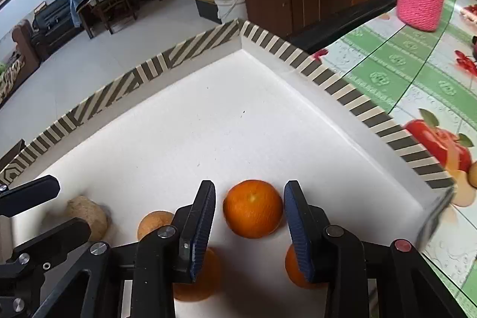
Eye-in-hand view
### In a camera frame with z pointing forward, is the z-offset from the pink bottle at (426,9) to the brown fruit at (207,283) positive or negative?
negative

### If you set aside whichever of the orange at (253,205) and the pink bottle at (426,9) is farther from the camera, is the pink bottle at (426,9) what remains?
no

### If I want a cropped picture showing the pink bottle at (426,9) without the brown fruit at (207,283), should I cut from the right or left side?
left

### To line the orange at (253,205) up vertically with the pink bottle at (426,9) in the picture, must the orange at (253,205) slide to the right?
yes

